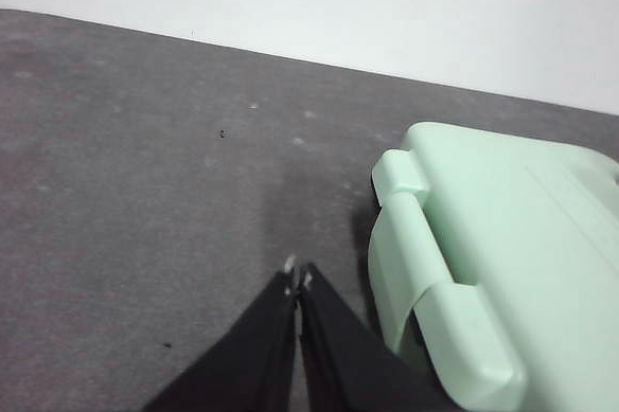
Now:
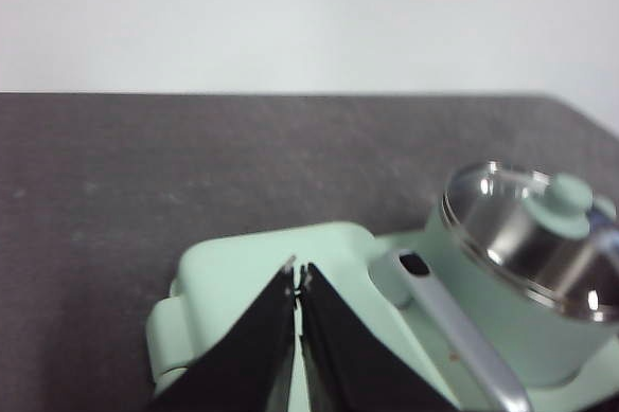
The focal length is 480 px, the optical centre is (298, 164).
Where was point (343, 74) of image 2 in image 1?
[558, 81]
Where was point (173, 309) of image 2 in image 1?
[402, 156]
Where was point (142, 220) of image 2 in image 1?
[352, 144]
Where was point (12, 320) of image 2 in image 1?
[243, 176]
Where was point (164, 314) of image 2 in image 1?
[394, 158]
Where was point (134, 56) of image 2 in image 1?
[355, 32]
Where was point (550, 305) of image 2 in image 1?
out of view
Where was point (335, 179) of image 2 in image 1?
hidden
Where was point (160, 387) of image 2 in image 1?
[390, 204]
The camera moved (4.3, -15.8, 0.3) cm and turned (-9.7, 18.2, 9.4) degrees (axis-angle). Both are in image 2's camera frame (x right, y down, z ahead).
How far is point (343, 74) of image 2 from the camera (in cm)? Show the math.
Match in image 1: (558, 81)
Lens distortion: small
With the camera's turn undone = (558, 81) rotated by (9.7, -18.2, -9.4) degrees = (371, -20)
Shift in y = -20 - 74 = -94 px
Pixels from centre = -20 - 164 = -184 px
Depth = (focal length * move down - pixels from centre * move ahead) / shift = (480 * (-15.8) - (-184) * 0.3) / (-94) = (-7584 - (-55.2)) / (-94) = -7528.8 / (-94) = 80.1 cm
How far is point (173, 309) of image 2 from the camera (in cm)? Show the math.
Match in image 1: (402, 156)
Lens distortion: small
With the camera's turn undone = (402, 156) rotated by (9.7, -18.2, -9.4) degrees = (239, 70)
Shift in y = 70 - 309 = -239 px
Pixels from centre = 70 - 164 = -94 px
Depth = (focal length * move down - pixels from centre * move ahead) / shift = (480 * (-15.8) - (-94) * 0.3) / (-239) = (-7584 - (-28.2)) / (-239) = -7555.8 / (-239) = 31.6 cm
